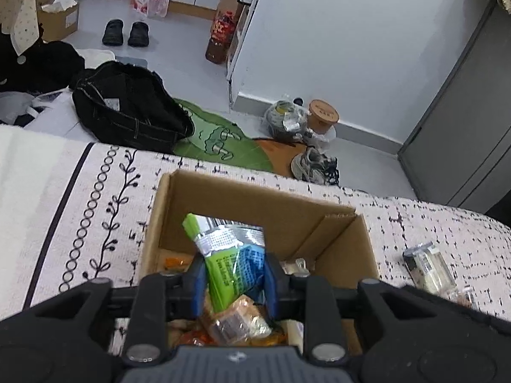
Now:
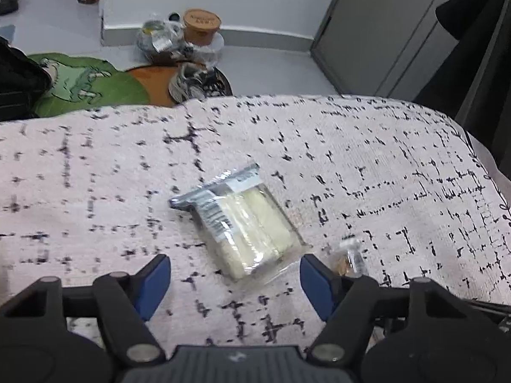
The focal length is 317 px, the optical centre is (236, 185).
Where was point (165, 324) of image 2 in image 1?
hidden
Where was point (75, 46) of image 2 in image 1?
[206, 101]
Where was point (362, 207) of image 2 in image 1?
[470, 274]
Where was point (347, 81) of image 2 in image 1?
[427, 186]
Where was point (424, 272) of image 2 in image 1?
[495, 314]
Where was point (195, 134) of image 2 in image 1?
[401, 219]
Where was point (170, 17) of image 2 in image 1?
[295, 100]
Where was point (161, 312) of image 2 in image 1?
hidden
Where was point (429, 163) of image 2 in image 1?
[499, 257]
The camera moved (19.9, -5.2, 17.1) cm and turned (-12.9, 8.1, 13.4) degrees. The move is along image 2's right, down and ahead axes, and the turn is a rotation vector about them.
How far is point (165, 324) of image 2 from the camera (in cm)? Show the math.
In image 1: hidden, so can't triangulate
Depth by eye ≈ 17.1 cm
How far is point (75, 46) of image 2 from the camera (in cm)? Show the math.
In image 1: (206, 101)
Lens distortion: too large to triangulate
Depth by eye ≈ 102.7 cm
